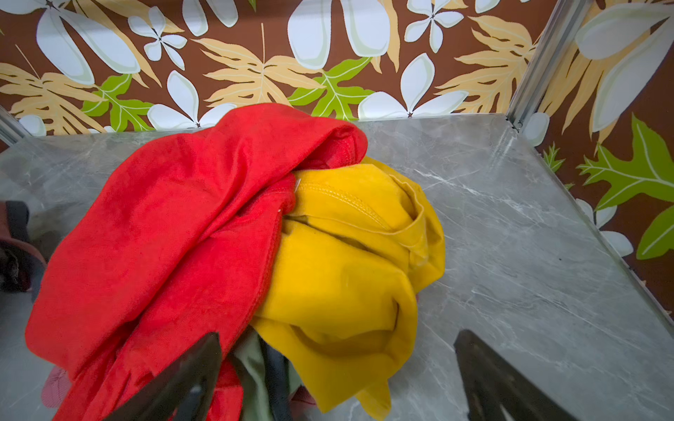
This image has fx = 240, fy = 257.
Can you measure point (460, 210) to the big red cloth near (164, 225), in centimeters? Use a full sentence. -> distance from point (460, 210) to the big red cloth near (164, 225) is roughly 34.6 cm
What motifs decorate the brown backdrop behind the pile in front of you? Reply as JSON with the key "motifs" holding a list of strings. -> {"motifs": ["flowers", "leaves"]}
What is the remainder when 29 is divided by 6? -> The remainder is five.
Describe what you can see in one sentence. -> A heap of crumpled fabric, mostly red and yellow, lies on a grey marbled surface in front of a brown backdrop printed with white flowers and leaves, with two dark gripper fingers at the bottom.
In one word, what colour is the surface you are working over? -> Grey
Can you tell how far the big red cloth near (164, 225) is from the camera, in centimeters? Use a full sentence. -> Judging by eye, the big red cloth near (164, 225) is 16.2 cm from the camera.
